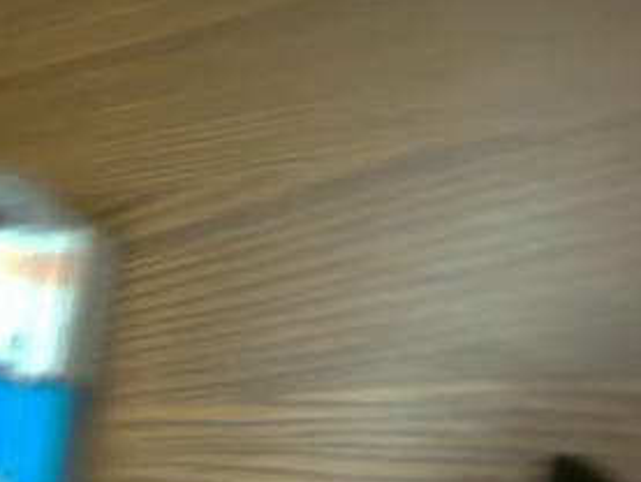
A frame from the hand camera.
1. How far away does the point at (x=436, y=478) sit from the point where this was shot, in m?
0.371 m
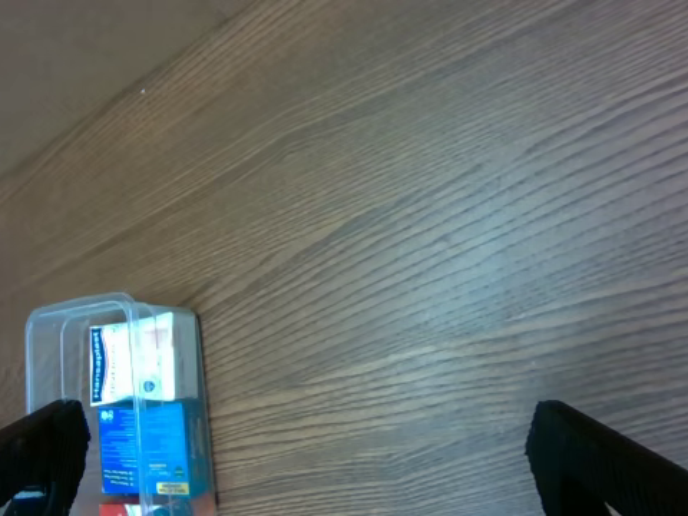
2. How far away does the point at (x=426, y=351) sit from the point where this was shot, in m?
0.374 m
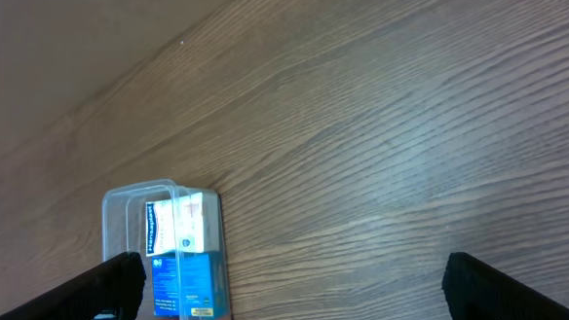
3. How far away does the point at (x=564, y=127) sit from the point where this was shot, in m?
0.294 m
